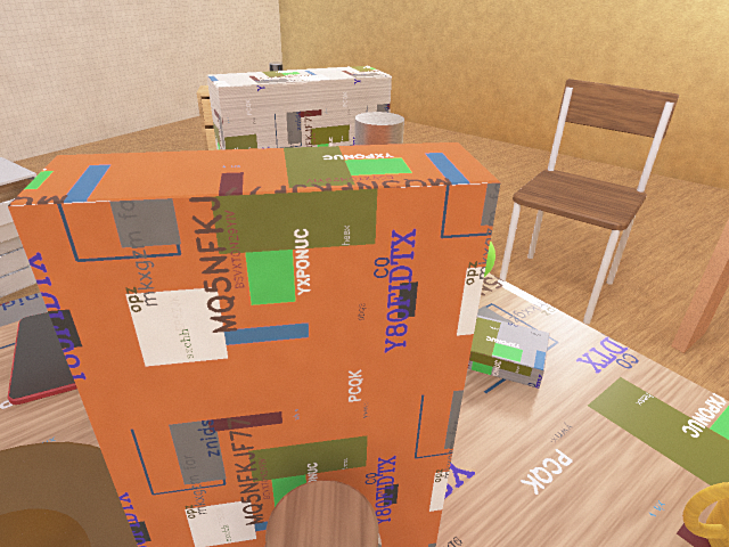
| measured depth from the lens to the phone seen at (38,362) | 53.8cm. |
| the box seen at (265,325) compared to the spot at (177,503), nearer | The box seen at (265,325). |
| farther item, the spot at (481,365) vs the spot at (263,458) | The spot at (481,365). |
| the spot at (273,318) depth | 23.7cm. |
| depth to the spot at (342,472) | 30.6cm. |
